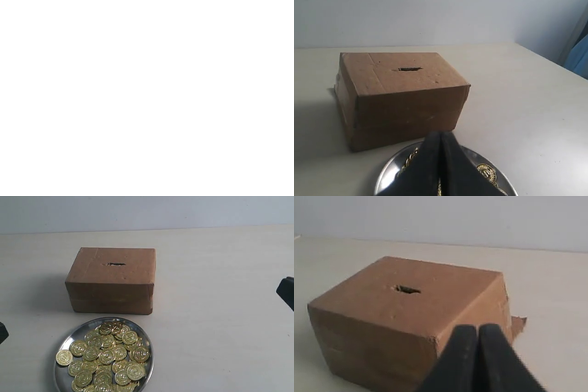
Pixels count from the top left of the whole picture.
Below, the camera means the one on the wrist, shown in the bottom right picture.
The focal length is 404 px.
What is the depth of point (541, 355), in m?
0.494
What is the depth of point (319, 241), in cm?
102.4
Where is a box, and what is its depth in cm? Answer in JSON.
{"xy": [409, 320], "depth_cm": 40.9}
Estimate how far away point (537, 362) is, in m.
0.485
